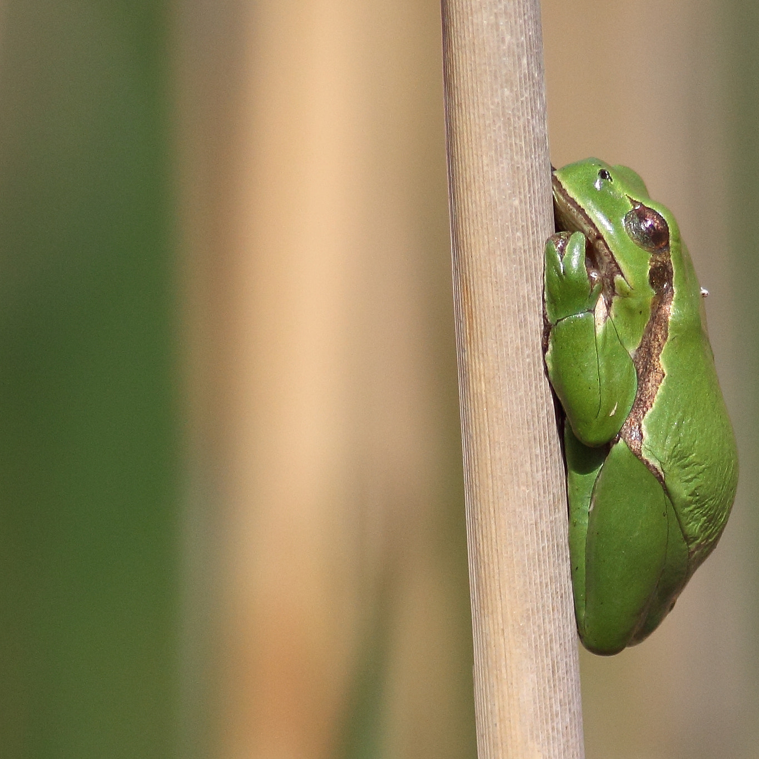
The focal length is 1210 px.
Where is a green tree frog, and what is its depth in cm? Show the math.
Position in the image: (633, 404)
Edges: (613, 168), (650, 633)
Size in the image = sqrt((650 - 613)**2 + (633 - 168)**2) = 466 px
Physical size ~ 3.9 cm
Distance from the camera = focal length * physical size / size in the image = 1210 * 3.9 / 466 = 10.1 cm
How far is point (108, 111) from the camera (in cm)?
13.0
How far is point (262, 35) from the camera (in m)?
0.137
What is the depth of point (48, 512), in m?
0.127
